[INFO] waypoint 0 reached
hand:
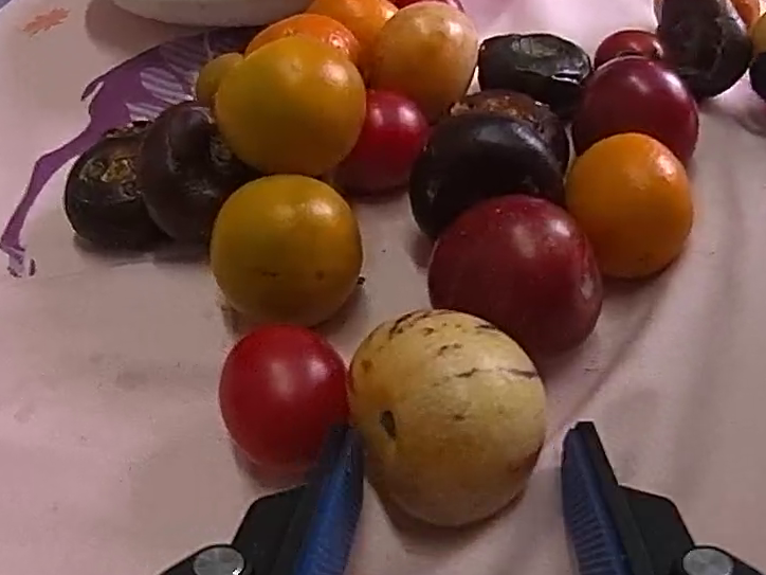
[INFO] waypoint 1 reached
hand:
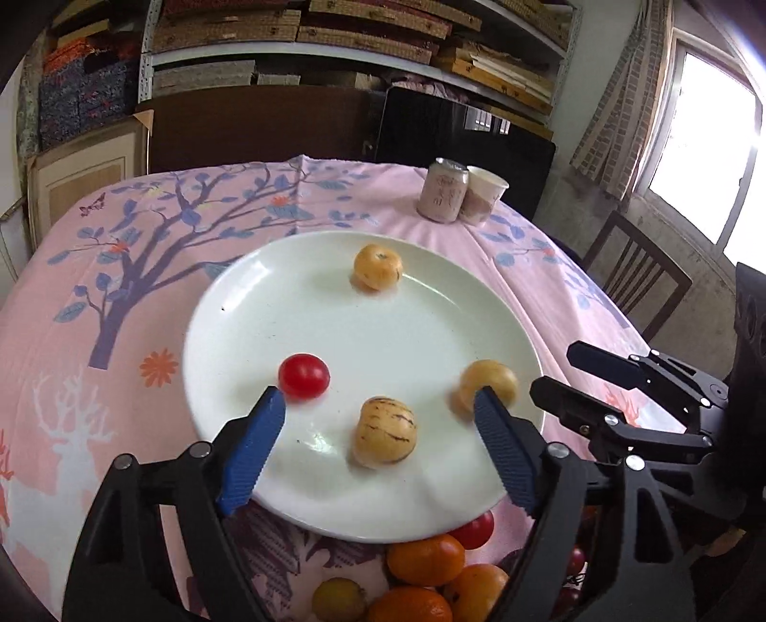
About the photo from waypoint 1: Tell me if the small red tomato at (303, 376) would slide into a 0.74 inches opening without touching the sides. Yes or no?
no

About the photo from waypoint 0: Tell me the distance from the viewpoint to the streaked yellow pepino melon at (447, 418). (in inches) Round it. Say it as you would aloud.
four inches

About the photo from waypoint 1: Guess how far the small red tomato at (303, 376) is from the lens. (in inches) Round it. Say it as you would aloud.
seven inches

